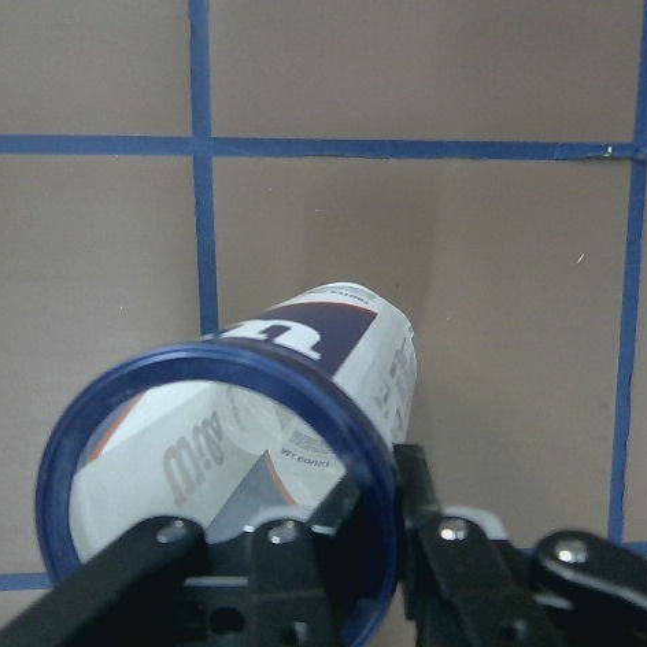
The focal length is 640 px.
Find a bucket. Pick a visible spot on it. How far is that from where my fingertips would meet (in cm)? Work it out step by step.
Where the fingertips would meet: pixel (383, 482), depth ≈ 15.9 cm
Bucket: pixel (230, 431), depth ≈ 19.5 cm
Forward = object depth − fingertip depth = 19.5 − 15.9 = 3.6 cm
Right of the fingertips ≈ -4.4 cm
Down from the fingertips ≈ -0.7 cm
Straight-line distance = √(forward² + right² + down²) = √(3.6² + (-4.4)² + (-0.7)²) = 5.7 cm
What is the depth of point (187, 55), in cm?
32.9
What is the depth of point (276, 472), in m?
0.209
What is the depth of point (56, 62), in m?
0.323
